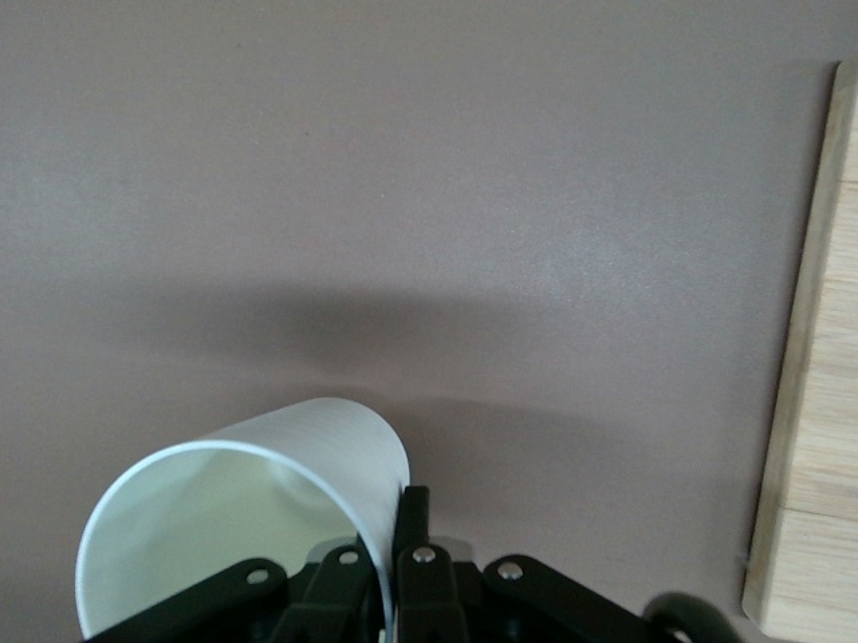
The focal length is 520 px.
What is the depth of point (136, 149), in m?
0.227
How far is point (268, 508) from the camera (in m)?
0.189
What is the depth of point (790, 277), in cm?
21.0
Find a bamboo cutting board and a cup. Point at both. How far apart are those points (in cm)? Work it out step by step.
Bamboo cutting board: pixel (802, 572), depth ≈ 20.5 cm
Cup: pixel (270, 474), depth ≈ 19.8 cm
Gap in the image plane ≈ 21.4 cm
Depth gap = 20.5 - 19.8 = 0.7 cm
Distance = √(gap in the image plane² + depth gap²) = √(21.4² + 0.7²) = 21.4 cm
